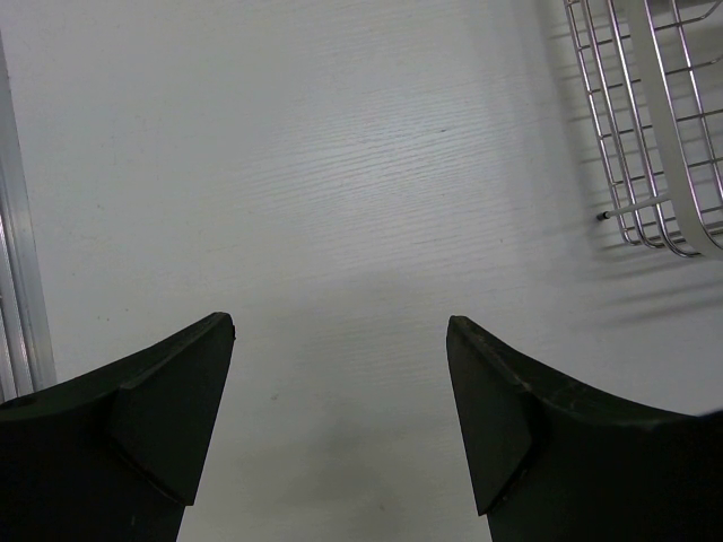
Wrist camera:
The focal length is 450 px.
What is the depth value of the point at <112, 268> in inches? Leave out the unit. 12.5
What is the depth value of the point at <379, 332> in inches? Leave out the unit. 12.1
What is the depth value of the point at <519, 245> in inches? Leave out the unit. 11.9
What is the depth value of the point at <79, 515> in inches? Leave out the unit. 2.9
